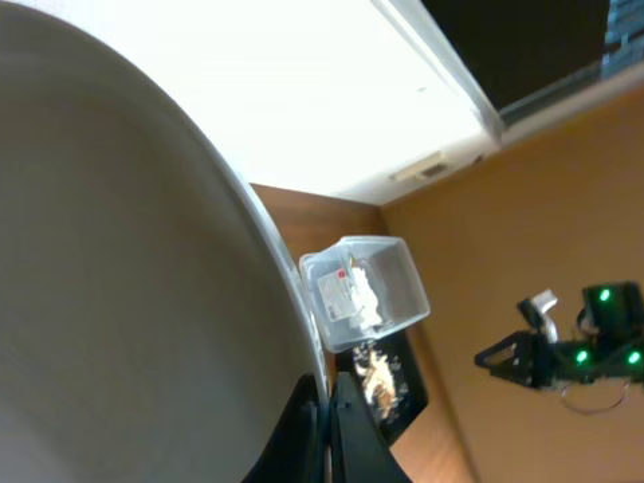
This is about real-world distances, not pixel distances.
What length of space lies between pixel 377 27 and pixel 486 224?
0.76 meters

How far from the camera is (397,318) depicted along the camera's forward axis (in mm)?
1019

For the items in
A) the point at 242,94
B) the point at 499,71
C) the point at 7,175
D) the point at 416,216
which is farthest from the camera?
the point at 416,216

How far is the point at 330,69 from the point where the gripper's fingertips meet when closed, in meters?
0.50

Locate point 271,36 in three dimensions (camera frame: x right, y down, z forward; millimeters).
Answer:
(-50, -206, 438)

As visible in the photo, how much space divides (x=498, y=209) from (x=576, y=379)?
23.78 inches

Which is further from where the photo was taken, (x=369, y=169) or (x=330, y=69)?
(x=369, y=169)

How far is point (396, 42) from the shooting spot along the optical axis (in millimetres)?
518

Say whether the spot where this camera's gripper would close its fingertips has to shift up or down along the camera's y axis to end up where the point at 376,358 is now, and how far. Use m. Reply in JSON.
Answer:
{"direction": "down", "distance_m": 0.211}

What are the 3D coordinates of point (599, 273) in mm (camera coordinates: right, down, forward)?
(643, 73, 991)

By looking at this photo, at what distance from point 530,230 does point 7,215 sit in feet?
3.65

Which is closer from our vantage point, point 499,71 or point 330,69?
point 330,69

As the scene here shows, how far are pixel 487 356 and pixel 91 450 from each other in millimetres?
570

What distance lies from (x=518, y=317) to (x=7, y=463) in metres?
1.11

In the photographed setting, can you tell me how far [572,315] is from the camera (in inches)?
39.95

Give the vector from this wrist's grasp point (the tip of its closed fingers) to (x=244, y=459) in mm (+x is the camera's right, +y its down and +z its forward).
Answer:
(-24, 30, 32)

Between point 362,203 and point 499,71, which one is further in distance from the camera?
point 362,203

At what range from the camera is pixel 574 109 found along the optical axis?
1003 millimetres

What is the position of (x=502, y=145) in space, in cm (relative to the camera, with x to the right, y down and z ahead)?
(45.4, -24.1, 108.5)

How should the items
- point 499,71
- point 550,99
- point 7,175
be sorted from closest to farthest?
1. point 7,175
2. point 499,71
3. point 550,99

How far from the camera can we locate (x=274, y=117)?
0.60 m

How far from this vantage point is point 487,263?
3.674 ft

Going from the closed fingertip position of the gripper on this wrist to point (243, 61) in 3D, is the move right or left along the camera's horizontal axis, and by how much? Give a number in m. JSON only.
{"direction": "left", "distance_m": 0.083}

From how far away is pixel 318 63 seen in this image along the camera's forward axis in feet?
1.67

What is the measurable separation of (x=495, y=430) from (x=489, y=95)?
0.83 m

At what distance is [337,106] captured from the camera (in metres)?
0.62

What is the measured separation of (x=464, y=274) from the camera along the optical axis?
1.15 meters
